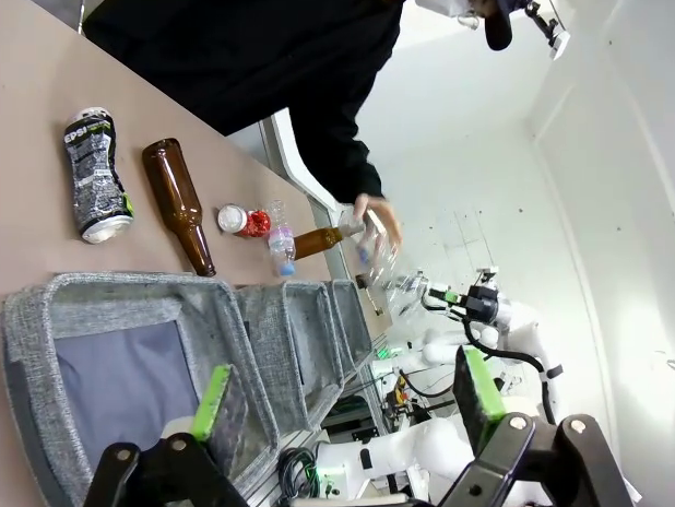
Input: Of the spot at (x=454, y=116) and the spot at (x=442, y=226), which one is farther from the camera?
Output: the spot at (x=442, y=226)
Input: Estimate the camera's range to the spot at (x=647, y=223). (in feet)
Output: 6.5 feet
Input: please estimate depth for the spot at (x=46, y=200)
(in feet)
Output: 1.0 feet
Input: Can you tell how far the spot at (x=258, y=334) is from the camera in feet?
Output: 1.7 feet
Input: What distance is the spot at (x=79, y=308) from the camera at in feet?
Output: 1.0 feet
Input: What's the camera depth reading for the spot at (x=634, y=58) in feet?
Output: 4.9 feet
